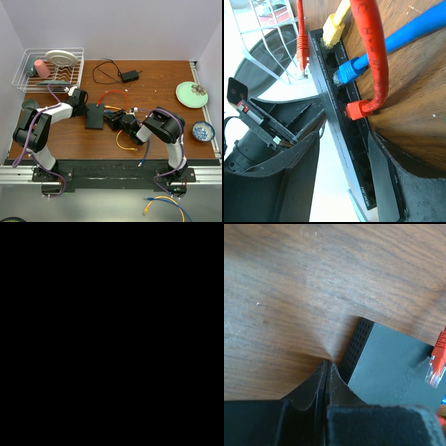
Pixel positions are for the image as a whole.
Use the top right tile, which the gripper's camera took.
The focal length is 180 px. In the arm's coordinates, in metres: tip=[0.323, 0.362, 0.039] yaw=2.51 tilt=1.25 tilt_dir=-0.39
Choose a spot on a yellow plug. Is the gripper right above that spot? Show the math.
Yellow plug: at (333, 29)
Where the gripper would land: (350, 133)
Offset right in the picture ≈ -0.051 m
Offset up in the picture ≈ 0.059 m
Picture right, in the arm's axes = (cos(yaw), sin(yaw)) = (cos(2.51), sin(2.51)) = (-0.807, 0.590)
Picture up, in the arm's axes = (-sin(yaw), cos(yaw)) = (-0.590, -0.807)
Move = offset right × picture right + offset up × picture up = -0.051 × (-0.807, 0.590) + 0.059 × (-0.590, -0.807) = (0.006, -0.078) m
Target = tip + move = (0.323, 0.362) + (0.006, -0.078) = (0.329, 0.284) m
Distance to move = √(0.006² + (-0.078)²) = 0.078 m
Lined up (within 0.02 m)? 0.078 ≥ 0.02, so no
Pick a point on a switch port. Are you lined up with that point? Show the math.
Switch port: at (341, 96)
Where the gripper would land: (350, 133)
Offset right in the picture ≈ -0.028 m
Offset up in the picture ≈ 0.012 m
Picture right, in the arm's axes = (cos(yaw), sin(yaw)) = (cos(2.51), sin(2.51)) = (-0.807, 0.590)
Picture up, in the arm's axes = (-sin(yaw), cos(yaw)) = (-0.590, -0.807)
Move = offset right × picture right + offset up × picture up = -0.028 × (-0.807, 0.590) + 0.012 × (-0.590, -0.807) = (0.016, -0.026) m
Target = tip + move = (0.323, 0.362) + (0.016, -0.026) = (0.339, 0.336) m
Distance to move = √(0.016² + (-0.026)²) = 0.031 m
Lined up (within 0.02 m)? 0.031 ≥ 0.02, so no
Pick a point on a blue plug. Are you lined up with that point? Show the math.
Blue plug: at (348, 74)
Where the gripper would land: (350, 133)
Offset right in the picture ≈ -0.027 m
Offset up in the picture ≈ 0.041 m
Picture right, in the arm's axes = (cos(yaw), sin(yaw)) = (cos(2.51), sin(2.51)) = (-0.807, 0.590)
Picture up, in the arm's axes = (-sin(yaw), cos(yaw)) = (-0.590, -0.807)
Move = offset right × picture right + offset up × picture up = -0.027 × (-0.807, 0.590) + 0.041 × (-0.590, -0.807) = (-0.002, -0.049) m
Target = tip + move = (0.323, 0.362) + (-0.002, -0.049) = (0.321, 0.313) m
Distance to move = √((-0.002)² + (-0.049)²) = 0.049 m
Lined up (within 0.02 m)? 0.049 ≥ 0.02, so no
